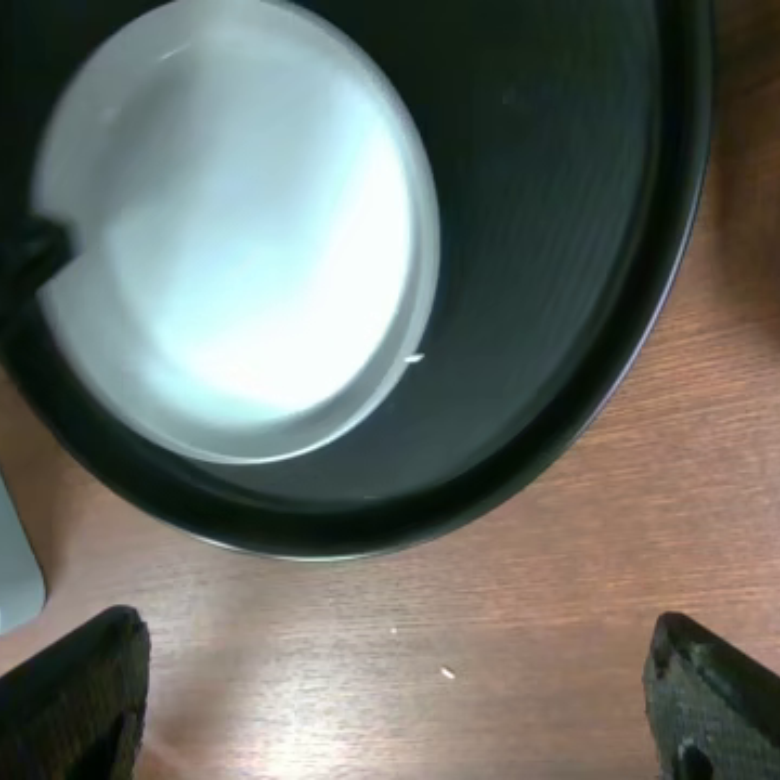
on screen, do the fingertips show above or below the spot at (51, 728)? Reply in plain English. The fingertips appear above the spot at (51, 728) in the image.
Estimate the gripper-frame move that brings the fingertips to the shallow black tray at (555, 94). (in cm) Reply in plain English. Reaching the shallow black tray at (555, 94) means the fingers travel 6 cm right, 6 cm up and 20 cm forward.
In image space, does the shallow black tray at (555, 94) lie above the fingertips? Yes.
